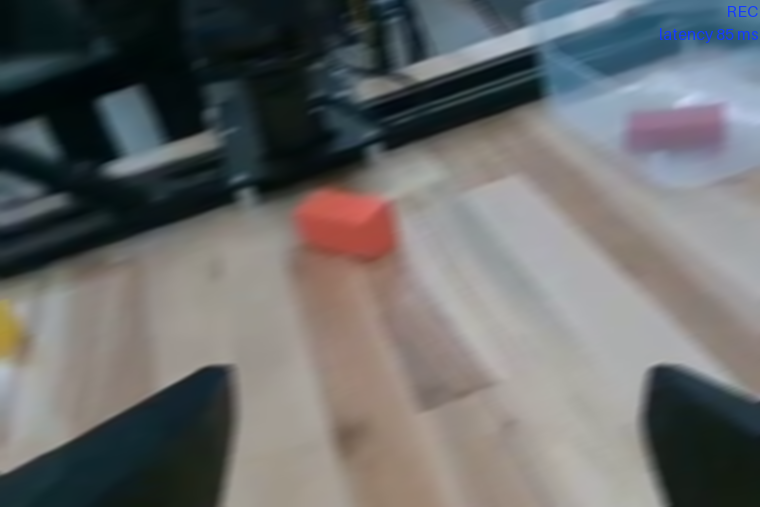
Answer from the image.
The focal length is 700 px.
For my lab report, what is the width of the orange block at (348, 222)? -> About 4.1 centimetres
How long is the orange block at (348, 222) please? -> About 6.9 centimetres
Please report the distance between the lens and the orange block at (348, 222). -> About 43.9 centimetres
